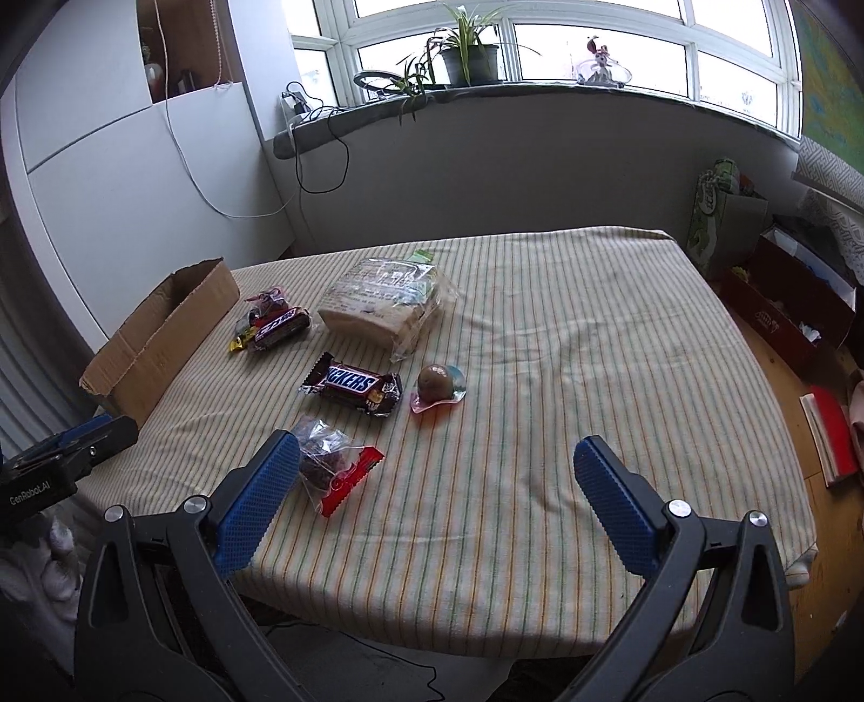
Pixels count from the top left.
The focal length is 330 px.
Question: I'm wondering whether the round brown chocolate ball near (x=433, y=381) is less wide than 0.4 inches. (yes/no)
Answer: no

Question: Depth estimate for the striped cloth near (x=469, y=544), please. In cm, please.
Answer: 15.8 centimetres

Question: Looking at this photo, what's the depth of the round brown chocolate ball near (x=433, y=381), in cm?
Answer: 23.1 centimetres

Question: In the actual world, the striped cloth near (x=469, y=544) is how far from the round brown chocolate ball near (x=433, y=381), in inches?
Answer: 4.4 inches

